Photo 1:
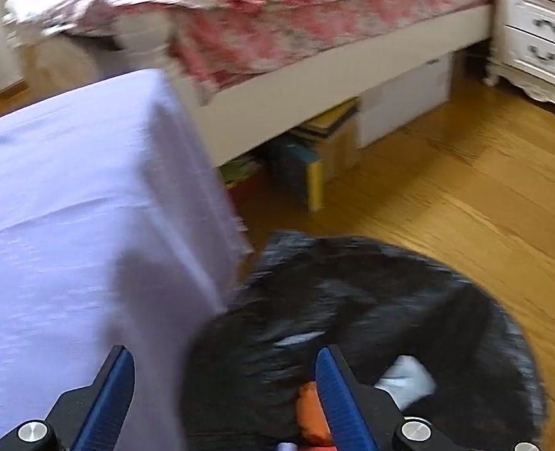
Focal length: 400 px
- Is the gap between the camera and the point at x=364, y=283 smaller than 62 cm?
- yes
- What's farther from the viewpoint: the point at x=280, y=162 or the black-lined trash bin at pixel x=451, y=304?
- the point at x=280, y=162
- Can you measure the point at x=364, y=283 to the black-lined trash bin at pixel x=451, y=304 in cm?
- 8 cm
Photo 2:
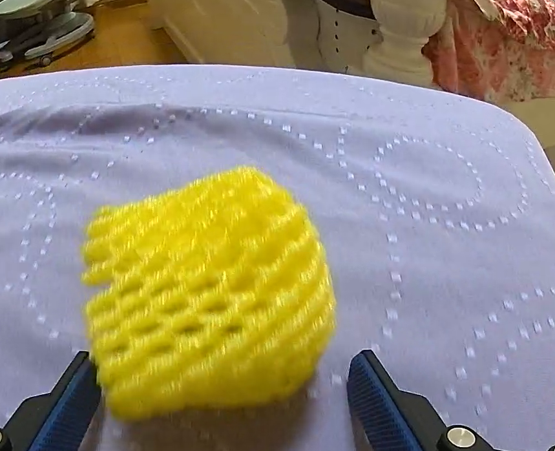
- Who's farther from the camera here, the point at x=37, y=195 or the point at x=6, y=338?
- the point at x=37, y=195
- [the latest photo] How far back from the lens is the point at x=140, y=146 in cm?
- 20 cm
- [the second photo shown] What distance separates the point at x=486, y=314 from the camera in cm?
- 13 cm
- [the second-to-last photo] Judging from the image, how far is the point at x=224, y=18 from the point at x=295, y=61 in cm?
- 23 cm
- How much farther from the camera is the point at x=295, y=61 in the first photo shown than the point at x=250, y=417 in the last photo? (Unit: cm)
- 75 cm
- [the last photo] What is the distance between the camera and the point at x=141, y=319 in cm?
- 8 cm
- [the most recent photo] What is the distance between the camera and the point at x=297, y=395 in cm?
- 11 cm
